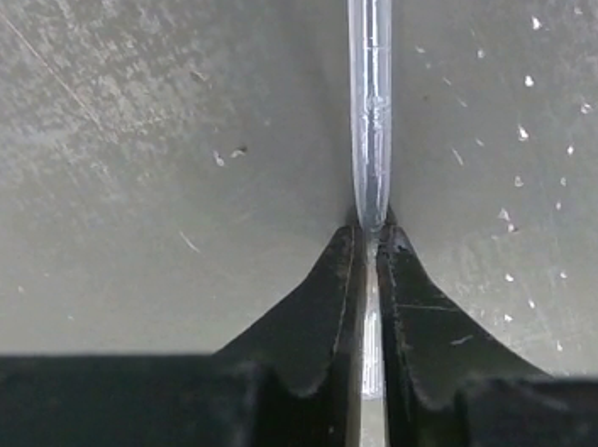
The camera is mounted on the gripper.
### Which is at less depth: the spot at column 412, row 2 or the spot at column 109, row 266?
It looks like the spot at column 412, row 2 is nearer.

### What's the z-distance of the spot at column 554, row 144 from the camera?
About 132 mm from the camera.

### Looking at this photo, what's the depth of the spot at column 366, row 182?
About 142 mm from the camera.

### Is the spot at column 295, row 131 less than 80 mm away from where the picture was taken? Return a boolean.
false

